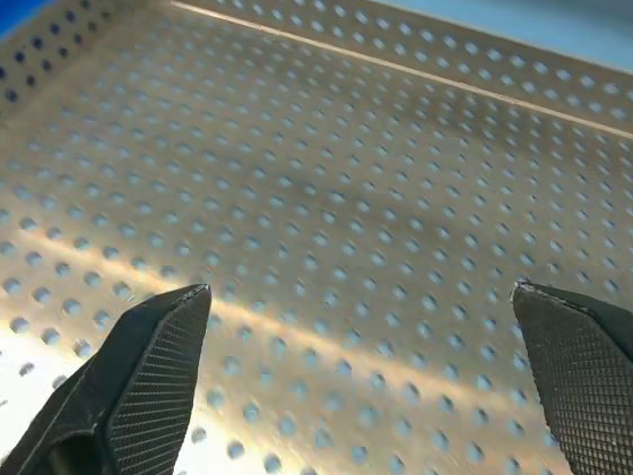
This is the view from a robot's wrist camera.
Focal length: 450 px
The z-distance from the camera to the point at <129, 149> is 11 in.
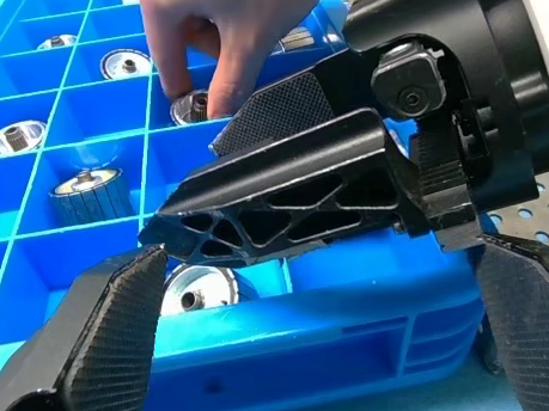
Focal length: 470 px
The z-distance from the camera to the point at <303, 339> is 5 in.
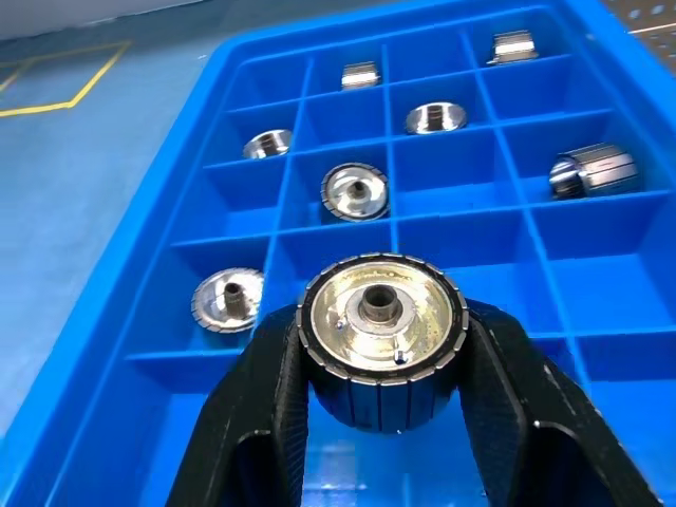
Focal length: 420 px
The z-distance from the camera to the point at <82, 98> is 17 in.
